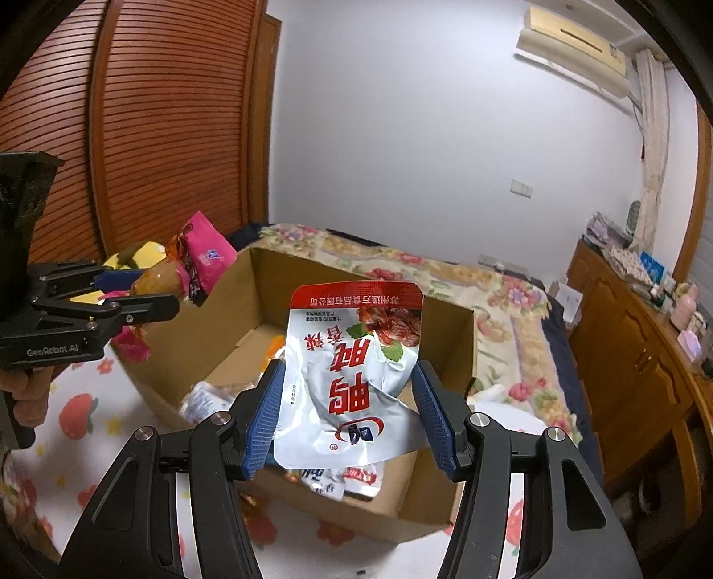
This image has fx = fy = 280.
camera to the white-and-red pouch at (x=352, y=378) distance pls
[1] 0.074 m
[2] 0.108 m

2

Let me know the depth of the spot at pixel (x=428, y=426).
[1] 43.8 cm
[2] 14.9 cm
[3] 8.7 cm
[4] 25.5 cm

3

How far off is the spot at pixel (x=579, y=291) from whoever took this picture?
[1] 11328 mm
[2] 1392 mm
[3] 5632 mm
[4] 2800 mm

2

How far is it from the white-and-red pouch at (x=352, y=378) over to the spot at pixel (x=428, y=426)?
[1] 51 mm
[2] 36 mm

2

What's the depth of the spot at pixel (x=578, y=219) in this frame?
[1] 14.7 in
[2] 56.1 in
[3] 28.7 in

2

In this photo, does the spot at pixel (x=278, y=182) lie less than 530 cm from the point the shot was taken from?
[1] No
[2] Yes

2

